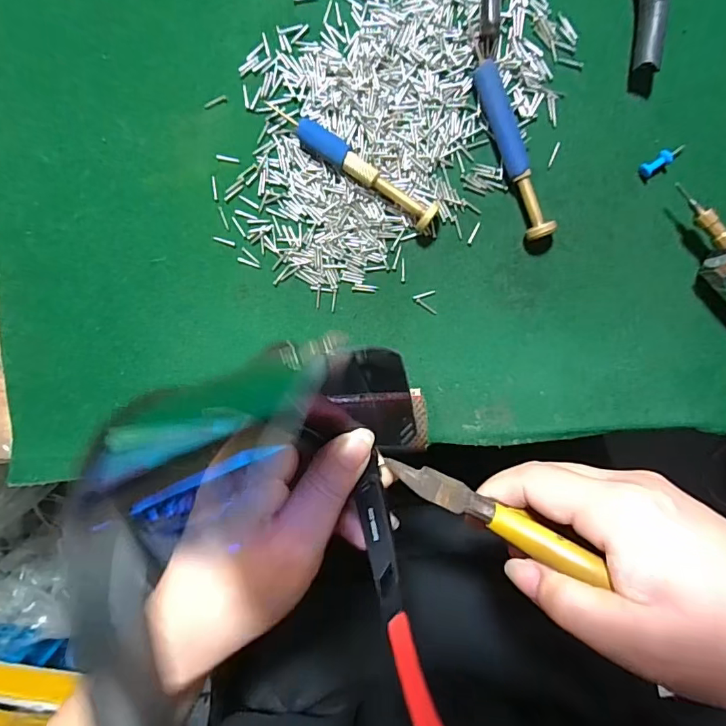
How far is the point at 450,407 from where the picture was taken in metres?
0.26

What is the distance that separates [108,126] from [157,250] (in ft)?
0.22

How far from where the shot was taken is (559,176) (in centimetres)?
24.9

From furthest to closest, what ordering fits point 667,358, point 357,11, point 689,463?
point 689,463
point 667,358
point 357,11

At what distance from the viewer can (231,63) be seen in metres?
0.24

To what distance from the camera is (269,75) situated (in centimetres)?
24.1

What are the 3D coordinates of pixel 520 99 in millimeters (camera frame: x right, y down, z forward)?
(77, -130, 242)

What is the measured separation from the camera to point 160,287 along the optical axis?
10.15 inches

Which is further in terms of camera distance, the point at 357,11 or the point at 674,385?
the point at 674,385

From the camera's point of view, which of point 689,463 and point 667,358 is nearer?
point 667,358

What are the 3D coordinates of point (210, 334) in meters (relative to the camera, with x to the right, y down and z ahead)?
(-0.082, -0.016, 0.258)

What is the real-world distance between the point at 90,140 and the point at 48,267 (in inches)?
2.76

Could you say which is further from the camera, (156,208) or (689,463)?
(689,463)

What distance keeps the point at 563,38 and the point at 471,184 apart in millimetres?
80

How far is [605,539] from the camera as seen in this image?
0.574 feet

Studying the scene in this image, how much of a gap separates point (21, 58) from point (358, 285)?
8.12 inches

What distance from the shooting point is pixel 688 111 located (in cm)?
24.6

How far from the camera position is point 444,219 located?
251mm

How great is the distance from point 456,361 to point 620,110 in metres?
0.15

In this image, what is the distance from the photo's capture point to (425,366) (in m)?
0.26

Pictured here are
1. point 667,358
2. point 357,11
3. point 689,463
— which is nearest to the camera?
point 357,11

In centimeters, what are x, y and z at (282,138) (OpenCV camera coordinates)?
(-4.1, -11.4, 24.4)

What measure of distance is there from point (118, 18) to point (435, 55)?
6.36 inches
